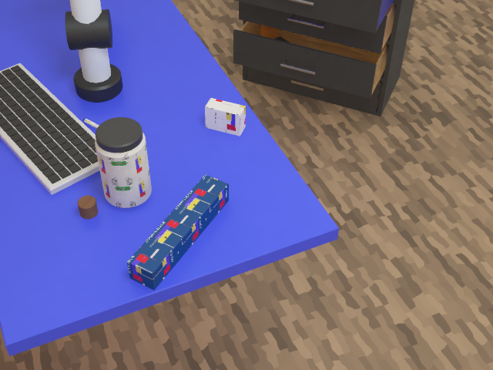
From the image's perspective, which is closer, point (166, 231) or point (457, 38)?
point (166, 231)

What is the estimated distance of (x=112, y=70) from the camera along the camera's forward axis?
1341 mm

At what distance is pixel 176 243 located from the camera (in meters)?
1.028

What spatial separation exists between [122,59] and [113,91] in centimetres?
13.2

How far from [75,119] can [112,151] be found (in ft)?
0.851

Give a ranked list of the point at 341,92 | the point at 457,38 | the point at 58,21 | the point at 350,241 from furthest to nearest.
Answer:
the point at 457,38, the point at 341,92, the point at 350,241, the point at 58,21

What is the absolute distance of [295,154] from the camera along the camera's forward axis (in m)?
2.542

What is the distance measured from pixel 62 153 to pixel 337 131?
1.589m

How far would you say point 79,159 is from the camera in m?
1.189

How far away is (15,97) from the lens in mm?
1308

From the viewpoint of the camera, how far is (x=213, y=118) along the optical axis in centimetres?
125.3

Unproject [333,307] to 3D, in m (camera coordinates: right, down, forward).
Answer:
(0.258, 0.363, 2.065)

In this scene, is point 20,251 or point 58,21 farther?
point 58,21

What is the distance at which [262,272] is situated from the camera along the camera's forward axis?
7.074ft

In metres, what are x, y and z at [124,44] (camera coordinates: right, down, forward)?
(-0.256, -0.295, 1.467)

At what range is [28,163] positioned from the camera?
1.185 metres

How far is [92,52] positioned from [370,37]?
1344mm
